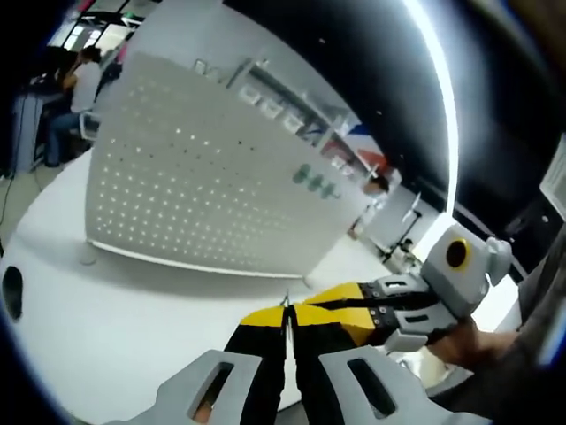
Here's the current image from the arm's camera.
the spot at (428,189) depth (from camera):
4.14 meters
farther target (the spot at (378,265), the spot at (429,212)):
The spot at (429,212)
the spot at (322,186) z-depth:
0.45 meters
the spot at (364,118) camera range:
3.25 meters
